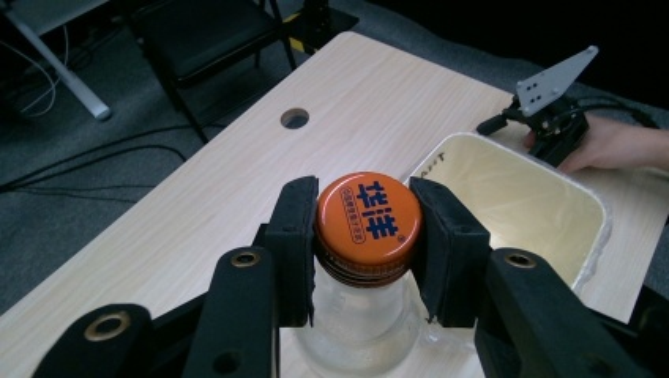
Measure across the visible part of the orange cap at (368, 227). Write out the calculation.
Actual size ≈ 3.1 cm
Edge pixels: (368, 172), (368, 285)
Size in the image = 285 − 172 = 113 px
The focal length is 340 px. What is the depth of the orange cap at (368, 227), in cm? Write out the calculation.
Distance from the camera = focal length × actual size ÷ size in the image = 340 × 3.1 ÷ 113 = 9.3 cm
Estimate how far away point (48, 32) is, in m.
1.73
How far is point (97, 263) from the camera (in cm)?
46.5
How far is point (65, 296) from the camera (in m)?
0.44
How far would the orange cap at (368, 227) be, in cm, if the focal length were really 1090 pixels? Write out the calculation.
Distance from the camera = focal length × actual size ÷ size in the image = 1090 × 3.1 ÷ 113 = 29.9 cm
